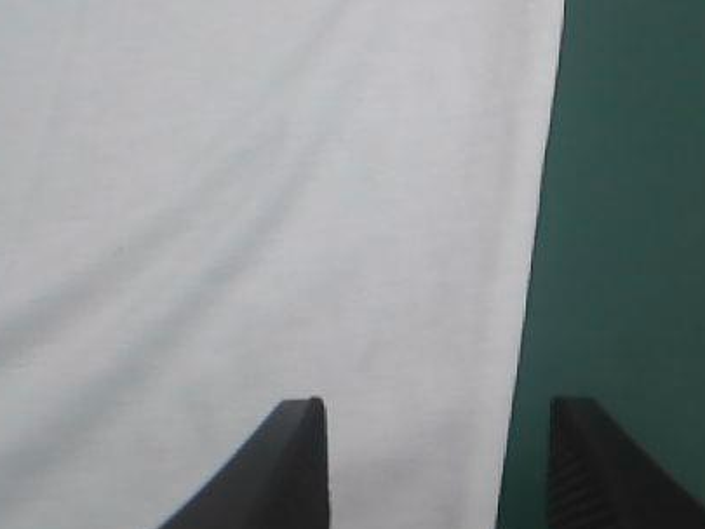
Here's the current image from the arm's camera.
Point (x=580, y=80) sits 24.7 cm from the camera.
Relative to the camera, point (x=683, y=341) sits at a depth of 22.3 cm.
From the camera's viewpoint, the closer of point (x=39, y=98) and point (x=578, y=308) is point (x=578, y=308).
Measured from the camera, point (x=349, y=131) is 25.7 cm away.
